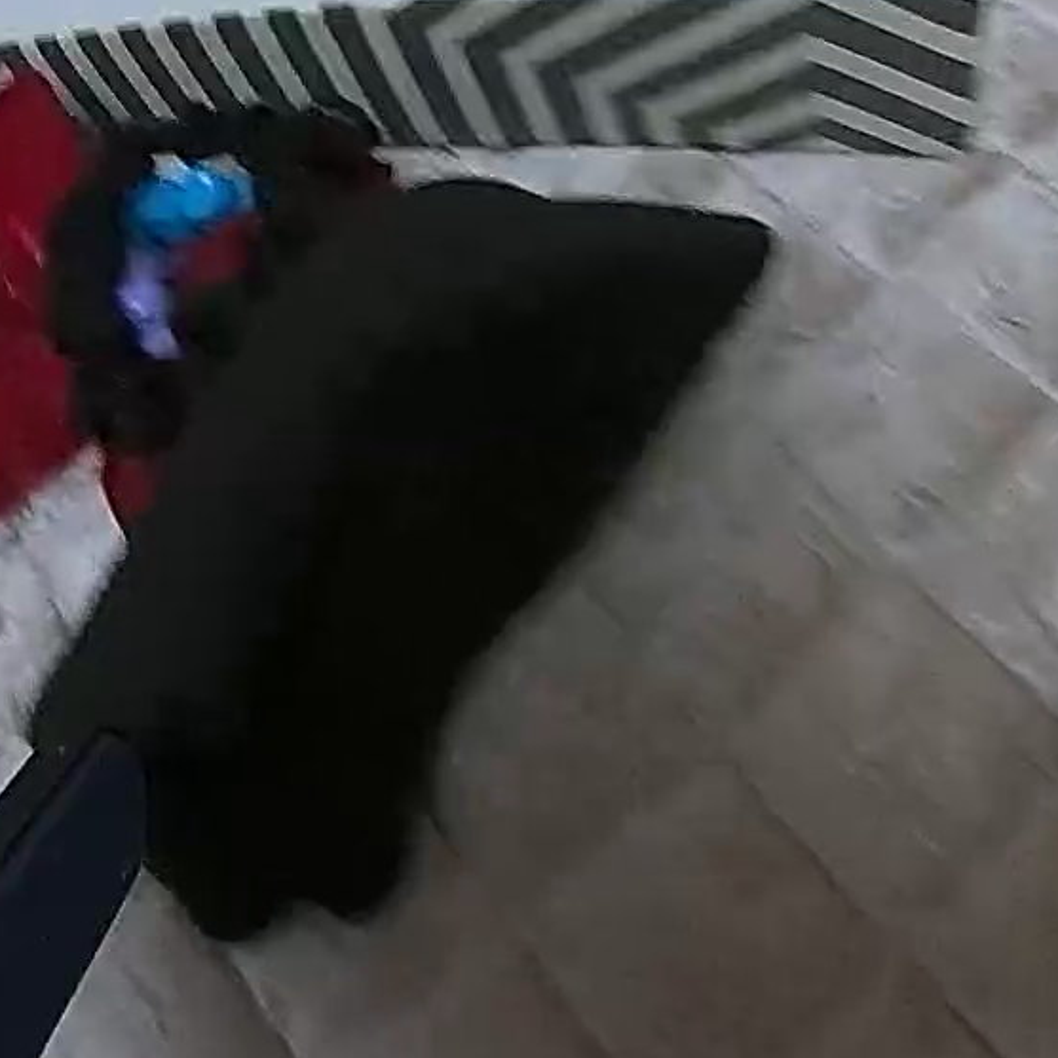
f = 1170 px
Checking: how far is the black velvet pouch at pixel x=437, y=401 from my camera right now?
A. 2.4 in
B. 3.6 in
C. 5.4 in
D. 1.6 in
C. 5.4 in
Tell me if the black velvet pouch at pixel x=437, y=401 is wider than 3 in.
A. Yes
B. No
B. No
